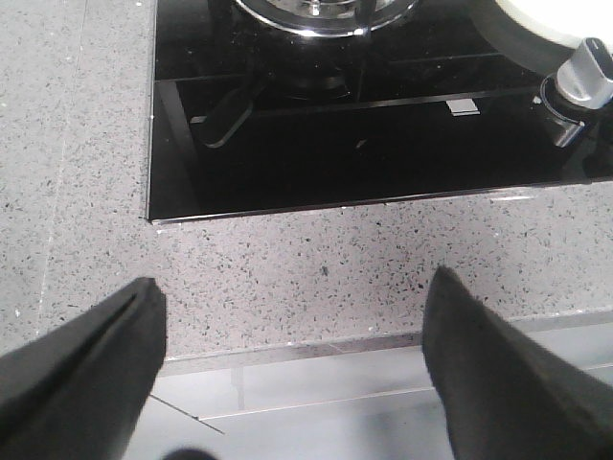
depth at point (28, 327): 10.6 inches
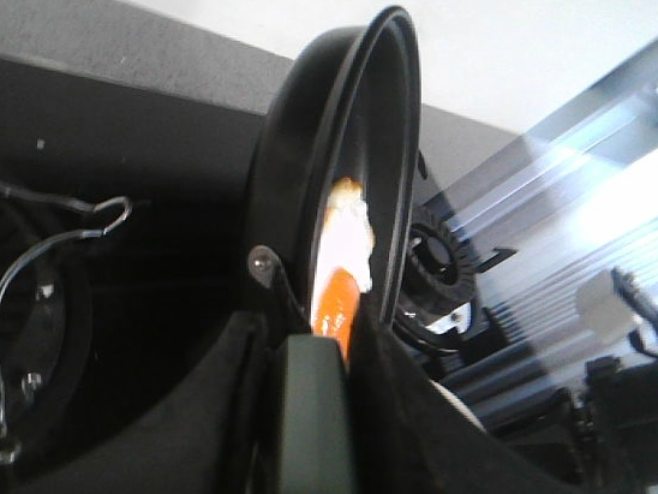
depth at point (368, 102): 11.2 inches
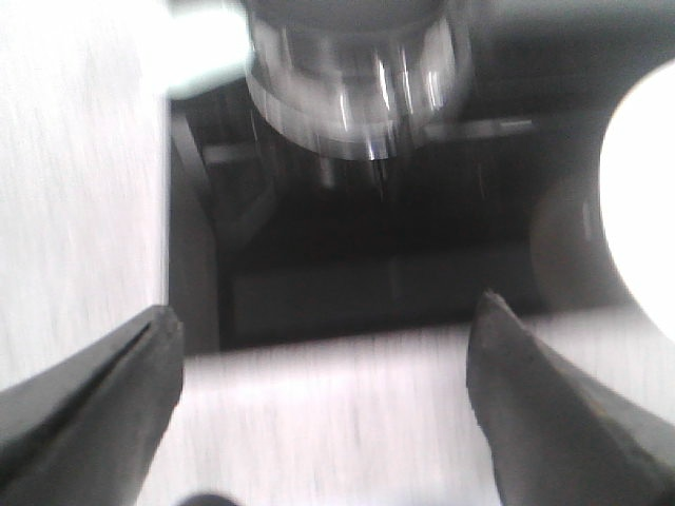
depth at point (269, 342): 12.3 inches
